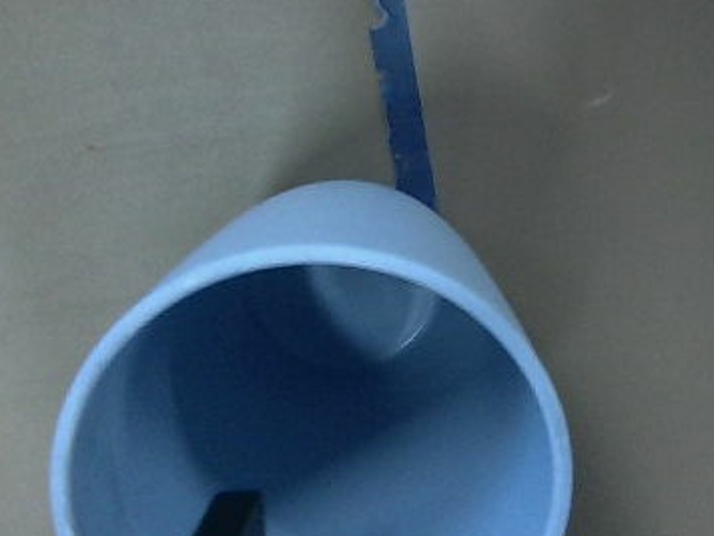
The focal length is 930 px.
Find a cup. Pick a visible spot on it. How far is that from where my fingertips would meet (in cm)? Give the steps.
Where the fingertips would meet: at (536, 516), depth ≈ 16.0 cm
Cup: at (343, 370), depth ≈ 24.6 cm
Ahead = object depth - fingertip depth = 24.6 - 16.0 = 8.6 cm
Right of the fingertips ≈ -4.4 cm
Down from the fingertips ≈ -0.8 cm
Total distance = √(ahead² + right² + down²) = √(8.6² + (-4.4)² + (-0.8)²) = 9.7 cm
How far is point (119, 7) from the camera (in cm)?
22.5
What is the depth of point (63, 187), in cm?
23.3
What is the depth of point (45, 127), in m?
0.230
